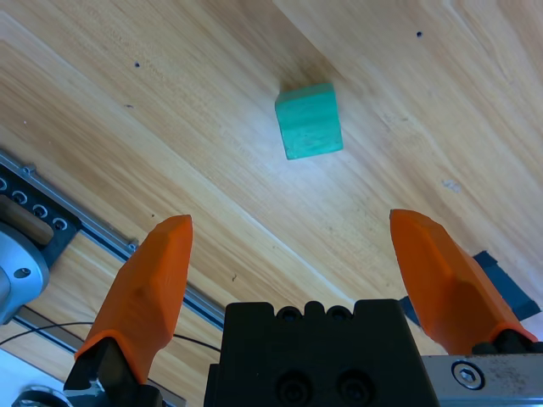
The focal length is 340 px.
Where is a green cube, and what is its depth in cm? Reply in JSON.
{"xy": [306, 110], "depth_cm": 21.8}
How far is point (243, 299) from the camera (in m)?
0.365
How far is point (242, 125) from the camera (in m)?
0.270
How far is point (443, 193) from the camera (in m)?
0.280
